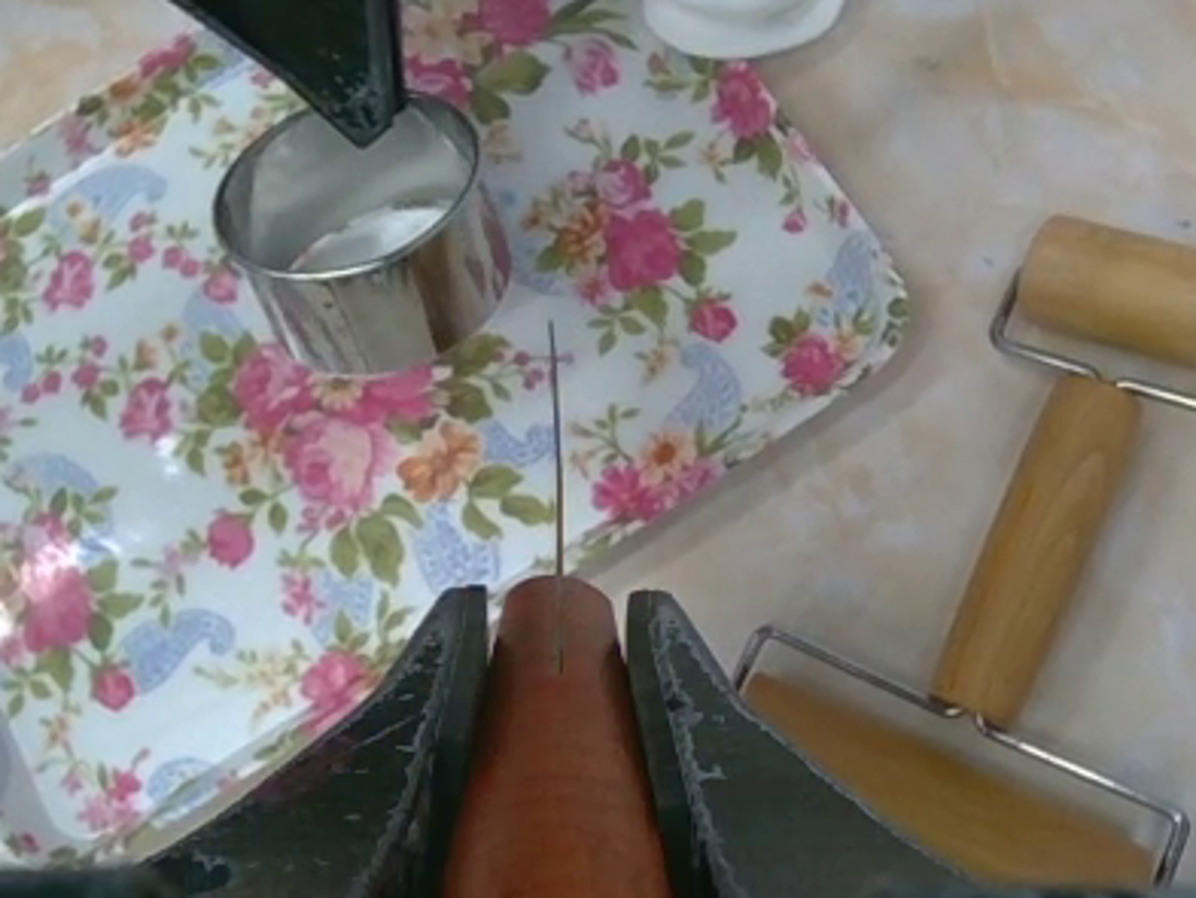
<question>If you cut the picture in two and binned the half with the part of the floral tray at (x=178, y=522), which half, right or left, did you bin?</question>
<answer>left</answer>
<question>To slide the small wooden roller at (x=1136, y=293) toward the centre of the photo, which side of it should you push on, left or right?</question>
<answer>right</answer>
